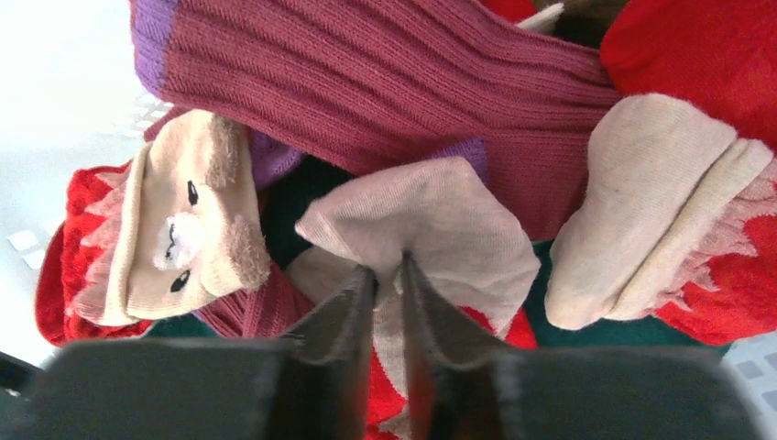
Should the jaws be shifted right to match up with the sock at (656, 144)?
yep
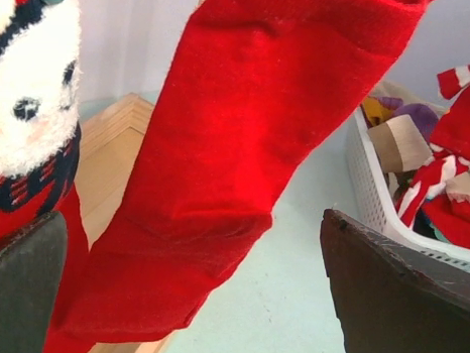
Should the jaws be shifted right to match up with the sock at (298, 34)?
yep
